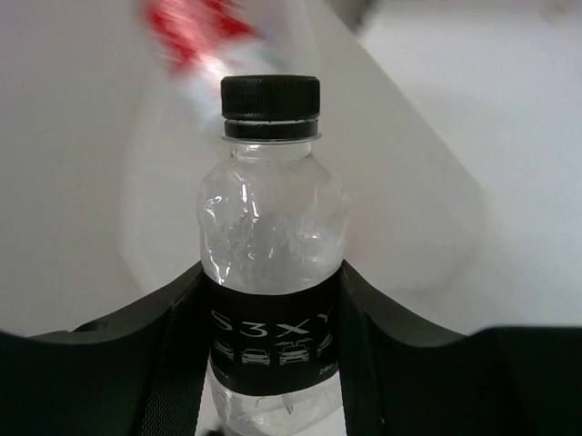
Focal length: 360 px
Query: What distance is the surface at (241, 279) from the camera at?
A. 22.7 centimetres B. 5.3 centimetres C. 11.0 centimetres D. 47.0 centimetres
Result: C
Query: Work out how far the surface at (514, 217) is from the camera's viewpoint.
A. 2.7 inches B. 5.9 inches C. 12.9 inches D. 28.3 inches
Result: C
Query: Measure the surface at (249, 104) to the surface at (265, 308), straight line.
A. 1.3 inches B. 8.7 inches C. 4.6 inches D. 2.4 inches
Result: D
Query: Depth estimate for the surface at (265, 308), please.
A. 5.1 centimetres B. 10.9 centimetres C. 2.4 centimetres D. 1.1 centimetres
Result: B
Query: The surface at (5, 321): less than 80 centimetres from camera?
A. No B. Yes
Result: B
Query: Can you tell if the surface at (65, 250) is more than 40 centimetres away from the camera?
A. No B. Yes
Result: B
